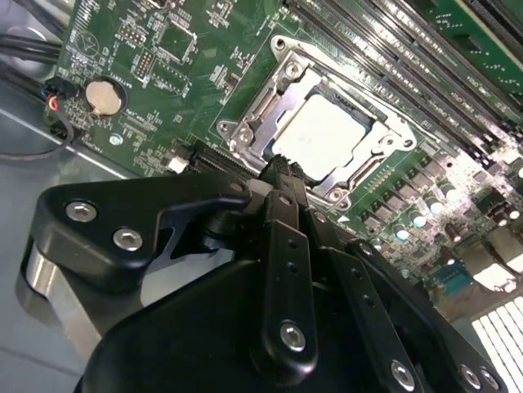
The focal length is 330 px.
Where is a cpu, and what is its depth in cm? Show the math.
Position in the image: (327, 132)
Endpoints: (292, 119), (348, 161)
Size in the image = √((348 − 292)² + (161 − 119)²) = 70 px
Real size ≈ 4.2 cm
Distance from the camera = focal length × real size ÷ size in the image = 330 × 4.2 ÷ 70 = 19.8 cm
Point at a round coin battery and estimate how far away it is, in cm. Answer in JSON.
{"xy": [105, 97], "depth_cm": 18.1}
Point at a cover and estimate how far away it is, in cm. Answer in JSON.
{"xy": [265, 98], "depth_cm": 17.5}
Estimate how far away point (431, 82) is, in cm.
16.9
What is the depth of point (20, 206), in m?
0.156
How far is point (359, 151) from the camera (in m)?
0.189
